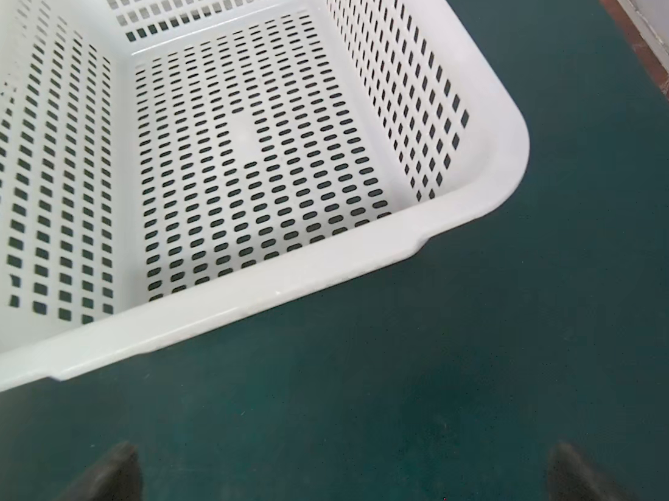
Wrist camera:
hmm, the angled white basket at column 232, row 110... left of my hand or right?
Left
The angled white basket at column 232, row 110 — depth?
13 inches
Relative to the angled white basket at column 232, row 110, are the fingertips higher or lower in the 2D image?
Lower
